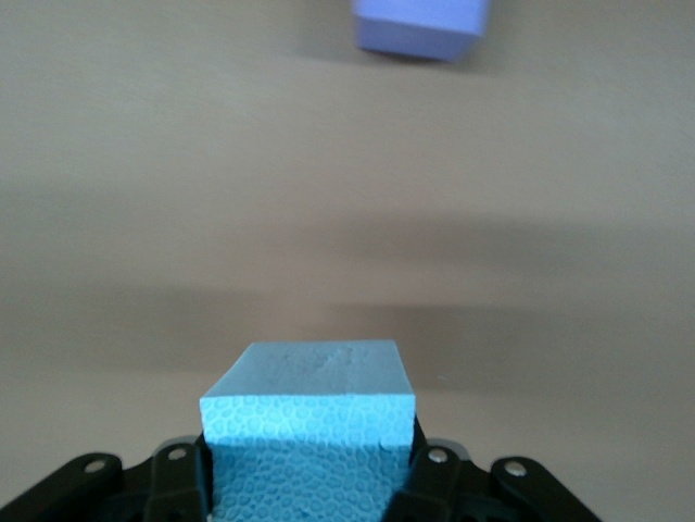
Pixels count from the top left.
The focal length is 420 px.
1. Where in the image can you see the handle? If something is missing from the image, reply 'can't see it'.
can't see it
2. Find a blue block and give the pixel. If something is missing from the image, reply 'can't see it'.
[311, 430]
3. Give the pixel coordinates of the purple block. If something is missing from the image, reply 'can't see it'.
[421, 27]
